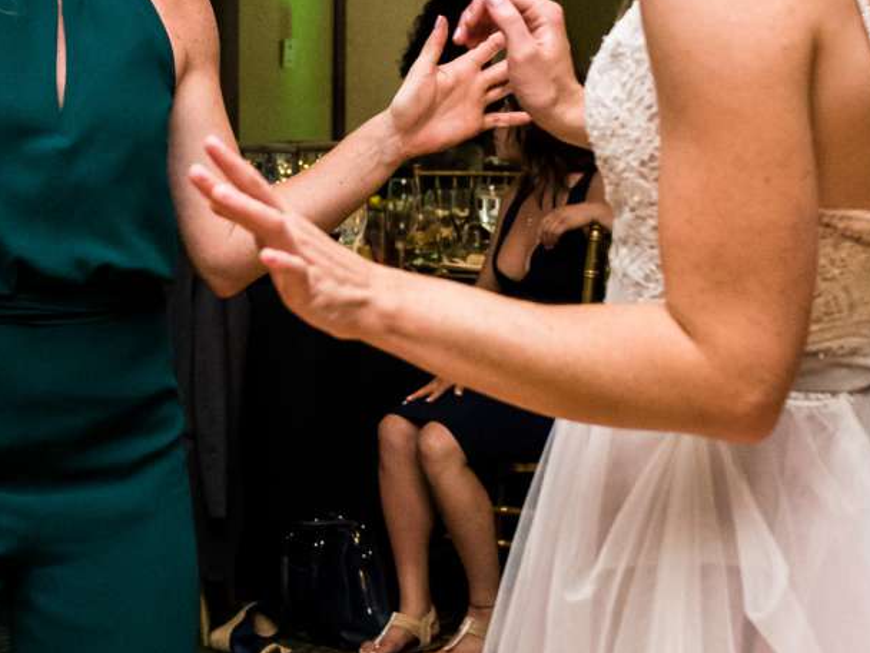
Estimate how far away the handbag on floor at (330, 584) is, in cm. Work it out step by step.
Endpoints: (336, 515), (336, 647)
True span ≈ 29.4 cm
Span in pixels = 647 - 515 = 132 px
Focal length ≈ 2360 px
Depth = focal length × true span / span in pixels = 2360 × 29.4 / 132 = 525.6 cm
